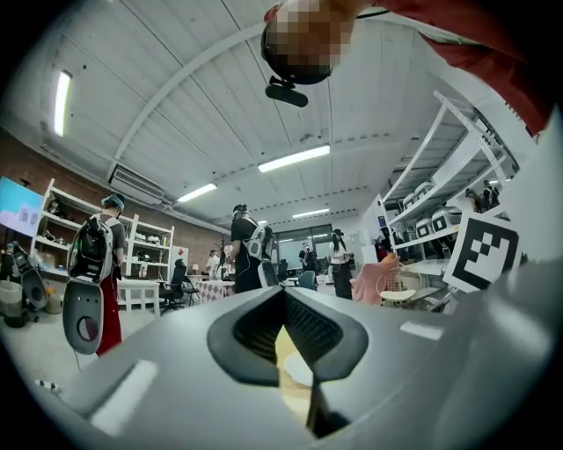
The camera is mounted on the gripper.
Input: Now determine: the spot at column 329, row 214 or the spot at column 206, row 134, which is farther from the camera?
Output: The spot at column 329, row 214
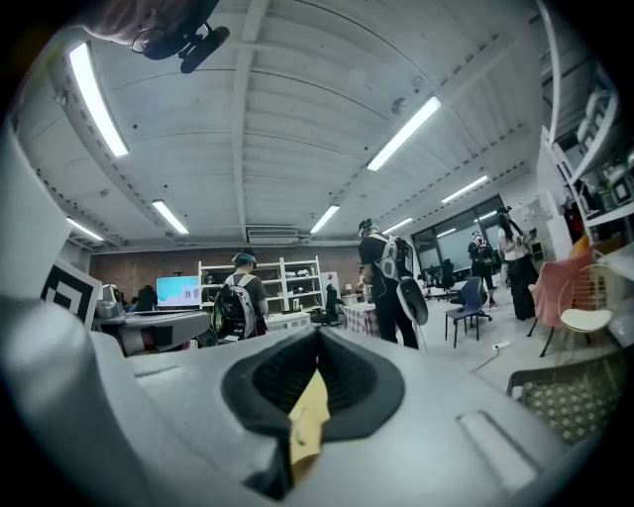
Input: Now determine: the spot at column 273, row 282 or the spot at column 381, row 154, which is farther from the camera?
Output: The spot at column 273, row 282
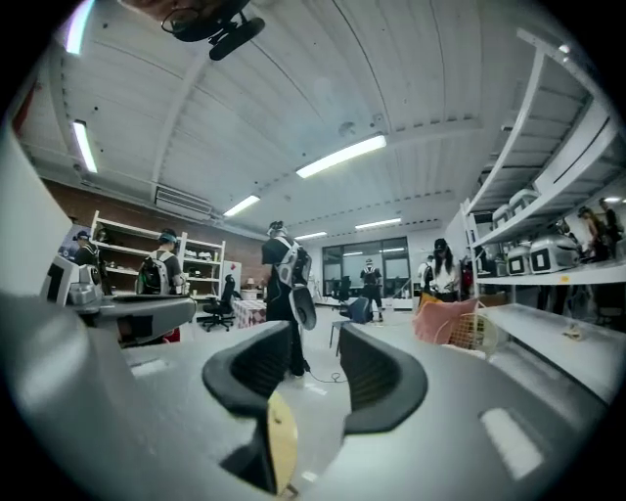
Input: Now determine: the spot at column 306, row 224 or the spot at column 299, row 379, which is farther from the camera?
Output: The spot at column 306, row 224
